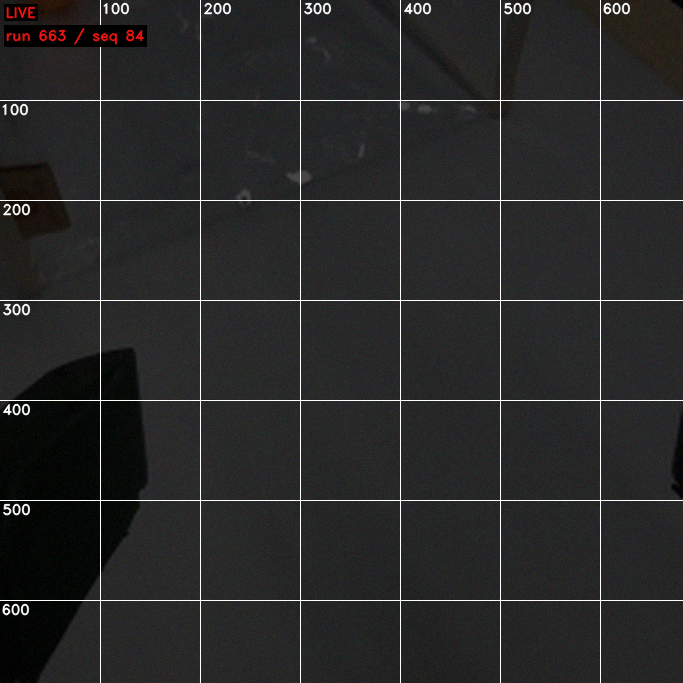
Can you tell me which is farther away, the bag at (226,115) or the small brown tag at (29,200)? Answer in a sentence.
The bag is the farther one.
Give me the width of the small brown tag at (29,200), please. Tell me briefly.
Looks like 1.8 centimetres.
